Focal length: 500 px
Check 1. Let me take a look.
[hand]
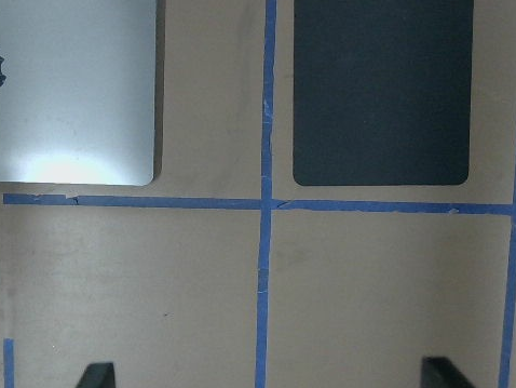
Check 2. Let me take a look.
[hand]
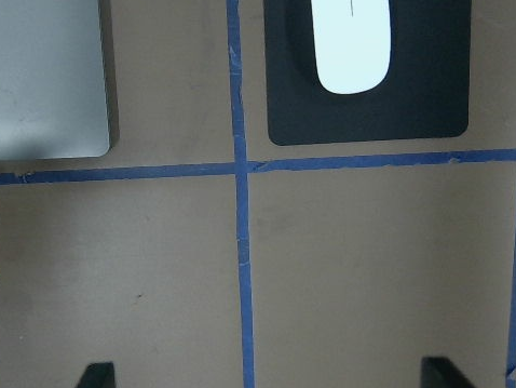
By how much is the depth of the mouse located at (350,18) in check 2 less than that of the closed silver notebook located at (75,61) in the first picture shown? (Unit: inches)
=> 3.3 inches
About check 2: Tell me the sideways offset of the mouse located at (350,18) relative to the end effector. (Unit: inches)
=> 3.1 inches to the right
